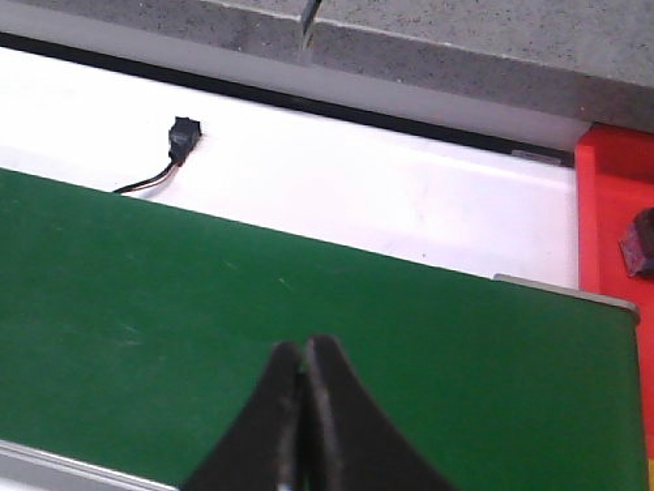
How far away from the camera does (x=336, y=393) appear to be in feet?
0.301

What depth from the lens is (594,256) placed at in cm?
42.6

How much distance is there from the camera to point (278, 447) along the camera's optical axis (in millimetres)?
79

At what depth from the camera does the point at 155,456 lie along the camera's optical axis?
0.291 meters

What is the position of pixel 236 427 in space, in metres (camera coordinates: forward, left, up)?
(0.083, 0.012, -0.023)

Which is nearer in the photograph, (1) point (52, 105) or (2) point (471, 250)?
(2) point (471, 250)

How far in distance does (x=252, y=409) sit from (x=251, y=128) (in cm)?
44.6

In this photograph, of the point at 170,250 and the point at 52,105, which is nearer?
the point at 170,250

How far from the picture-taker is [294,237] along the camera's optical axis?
36.6cm

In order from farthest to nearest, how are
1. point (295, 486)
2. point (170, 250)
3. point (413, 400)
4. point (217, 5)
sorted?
point (217, 5)
point (170, 250)
point (413, 400)
point (295, 486)

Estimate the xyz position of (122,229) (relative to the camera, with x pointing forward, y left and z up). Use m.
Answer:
(0.360, 0.116, 0.009)

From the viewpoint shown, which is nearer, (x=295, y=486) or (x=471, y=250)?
(x=295, y=486)

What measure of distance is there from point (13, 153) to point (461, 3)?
1.168 feet

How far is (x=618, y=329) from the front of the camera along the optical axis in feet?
1.147

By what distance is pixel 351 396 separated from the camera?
3.59 inches

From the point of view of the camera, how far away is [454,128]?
527mm

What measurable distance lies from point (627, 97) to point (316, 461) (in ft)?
1.409

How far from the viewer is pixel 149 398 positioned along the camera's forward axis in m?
0.306

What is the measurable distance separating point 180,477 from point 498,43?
0.345 m

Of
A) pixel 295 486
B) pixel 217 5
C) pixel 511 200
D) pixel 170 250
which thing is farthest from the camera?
pixel 511 200

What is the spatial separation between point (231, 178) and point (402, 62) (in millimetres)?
152

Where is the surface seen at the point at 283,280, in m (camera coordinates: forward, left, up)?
(0.350, 0.023, -0.019)

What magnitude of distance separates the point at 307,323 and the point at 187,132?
0.738 feet
